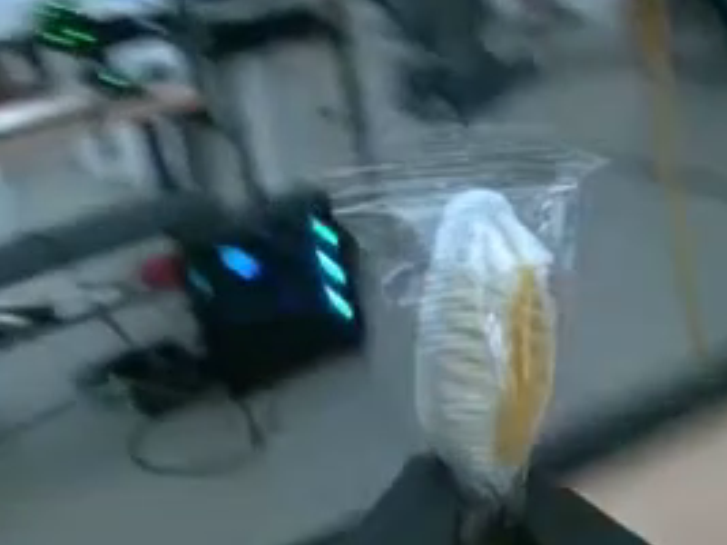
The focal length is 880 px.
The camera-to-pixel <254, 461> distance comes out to 2.18 m.
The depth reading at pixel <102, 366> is 2.83 m.
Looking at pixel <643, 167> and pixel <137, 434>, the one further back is pixel <643, 167>.
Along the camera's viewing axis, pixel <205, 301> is 2.44 m out.
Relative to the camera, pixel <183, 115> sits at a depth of 2.67 m.
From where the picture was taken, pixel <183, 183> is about 2.76 m away.
